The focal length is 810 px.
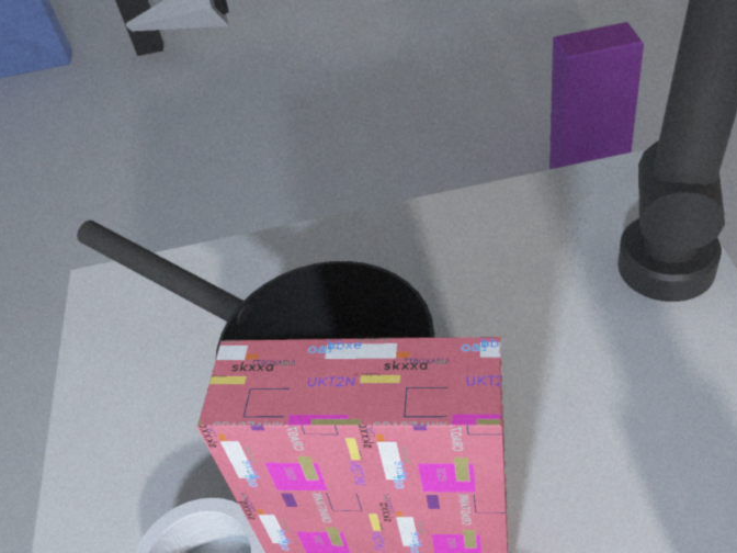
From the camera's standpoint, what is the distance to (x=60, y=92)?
2.752m

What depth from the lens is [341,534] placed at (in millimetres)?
528

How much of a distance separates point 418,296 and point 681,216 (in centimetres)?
22.5

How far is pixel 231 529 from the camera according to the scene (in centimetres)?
61.1

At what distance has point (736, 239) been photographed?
1.890 meters

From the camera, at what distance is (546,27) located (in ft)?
8.596

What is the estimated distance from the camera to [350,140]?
7.728 feet

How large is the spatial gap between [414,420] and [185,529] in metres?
0.264

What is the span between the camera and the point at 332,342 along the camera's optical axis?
1.542 ft

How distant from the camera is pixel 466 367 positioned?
1.459 feet

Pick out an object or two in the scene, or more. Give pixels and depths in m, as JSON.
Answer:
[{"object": "box", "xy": [363, 442], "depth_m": 0.441}]

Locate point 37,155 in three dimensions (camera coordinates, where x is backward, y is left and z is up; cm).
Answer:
(-252.2, 100.5, 36.9)

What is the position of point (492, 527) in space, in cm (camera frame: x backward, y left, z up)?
(-50.0, -7.7, -15.5)

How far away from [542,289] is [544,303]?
0.018 metres

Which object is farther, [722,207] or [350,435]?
[722,207]

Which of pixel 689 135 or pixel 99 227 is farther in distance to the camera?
pixel 99 227

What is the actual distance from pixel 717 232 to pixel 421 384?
0.350 m
